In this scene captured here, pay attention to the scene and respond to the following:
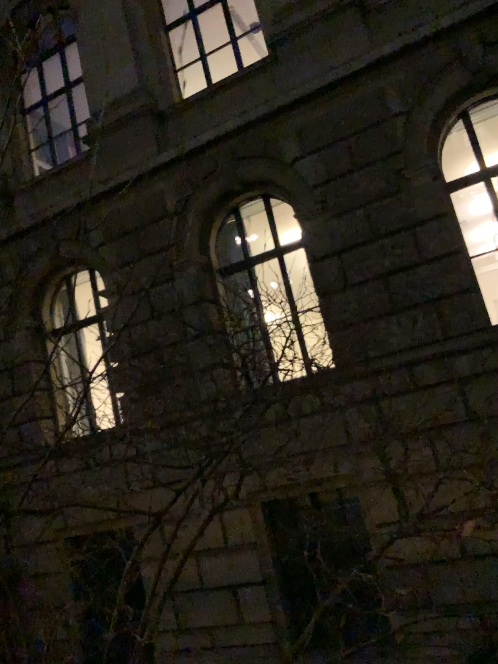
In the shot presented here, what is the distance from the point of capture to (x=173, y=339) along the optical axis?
125 centimetres

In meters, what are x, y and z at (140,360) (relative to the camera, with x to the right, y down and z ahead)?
(-0.23, 0.08, 1.21)

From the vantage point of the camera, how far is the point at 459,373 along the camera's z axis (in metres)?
1.43

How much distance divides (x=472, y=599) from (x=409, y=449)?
75 centimetres

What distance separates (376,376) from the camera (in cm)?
115

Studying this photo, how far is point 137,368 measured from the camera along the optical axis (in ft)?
3.94

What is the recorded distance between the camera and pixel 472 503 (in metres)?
1.21

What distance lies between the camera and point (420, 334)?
154cm

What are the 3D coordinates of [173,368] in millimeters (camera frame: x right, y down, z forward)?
(-166, 97, 1246)

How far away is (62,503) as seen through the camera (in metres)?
1.36

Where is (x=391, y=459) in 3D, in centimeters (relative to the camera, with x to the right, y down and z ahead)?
(41, 38, 159)

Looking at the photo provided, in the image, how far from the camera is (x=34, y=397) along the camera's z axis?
111cm

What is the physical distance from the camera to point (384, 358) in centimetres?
131

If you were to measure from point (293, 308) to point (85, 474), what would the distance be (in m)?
0.59
